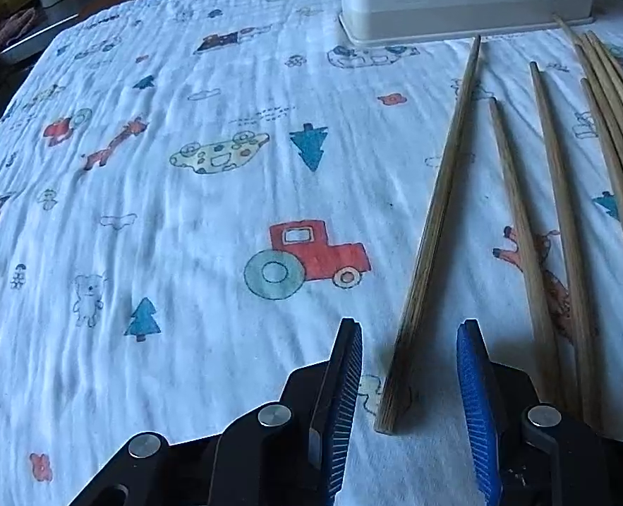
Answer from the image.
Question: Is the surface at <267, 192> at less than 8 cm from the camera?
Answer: no

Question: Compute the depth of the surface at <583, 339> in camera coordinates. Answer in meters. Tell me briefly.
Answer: The surface at <583, 339> has a depth from the camera of 0.118 m.

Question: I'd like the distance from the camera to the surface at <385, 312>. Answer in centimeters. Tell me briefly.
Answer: From where the picture was taken, the surface at <385, 312> is about 14.4 cm away.

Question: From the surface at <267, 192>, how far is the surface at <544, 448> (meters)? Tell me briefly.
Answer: The real-world distance between the surface at <267, 192> and the surface at <544, 448> is approximately 0.149 m.

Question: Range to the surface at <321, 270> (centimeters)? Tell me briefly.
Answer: The z-distance from the camera to the surface at <321, 270> is 15.8 cm.

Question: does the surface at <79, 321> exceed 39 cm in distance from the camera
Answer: no

